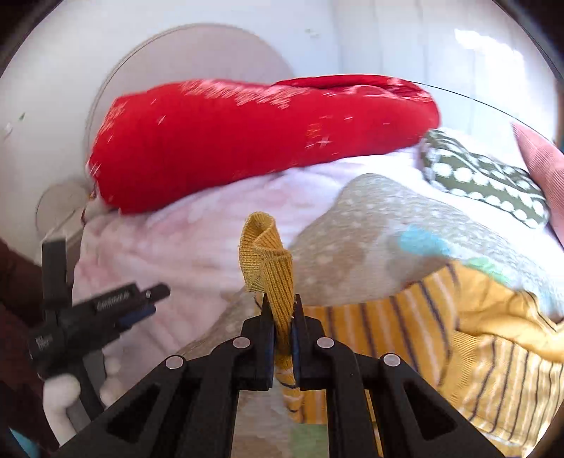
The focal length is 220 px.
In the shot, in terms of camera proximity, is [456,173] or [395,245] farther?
[456,173]

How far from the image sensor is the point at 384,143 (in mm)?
489

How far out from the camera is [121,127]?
331 millimetres

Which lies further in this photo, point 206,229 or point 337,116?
point 337,116

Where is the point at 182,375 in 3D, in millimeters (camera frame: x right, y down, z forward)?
(-34, 48, 62)

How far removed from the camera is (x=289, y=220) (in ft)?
1.155

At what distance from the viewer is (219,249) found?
0.319 metres

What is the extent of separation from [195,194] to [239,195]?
0.365 feet

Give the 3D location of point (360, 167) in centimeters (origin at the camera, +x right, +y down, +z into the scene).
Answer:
(17.4, -16.1, 41.7)

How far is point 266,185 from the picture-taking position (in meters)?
0.464

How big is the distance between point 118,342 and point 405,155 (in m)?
0.758

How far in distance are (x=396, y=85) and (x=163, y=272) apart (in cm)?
125.9

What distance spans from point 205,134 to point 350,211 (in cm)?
31.5

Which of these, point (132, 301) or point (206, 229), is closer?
point (132, 301)

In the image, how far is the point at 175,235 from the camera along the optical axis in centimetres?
35.9

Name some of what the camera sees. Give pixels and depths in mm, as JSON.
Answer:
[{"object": "speckled beige quilt", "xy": [360, 218], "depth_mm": 330}]

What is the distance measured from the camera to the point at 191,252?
32.2 cm

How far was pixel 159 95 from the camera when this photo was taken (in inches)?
14.51
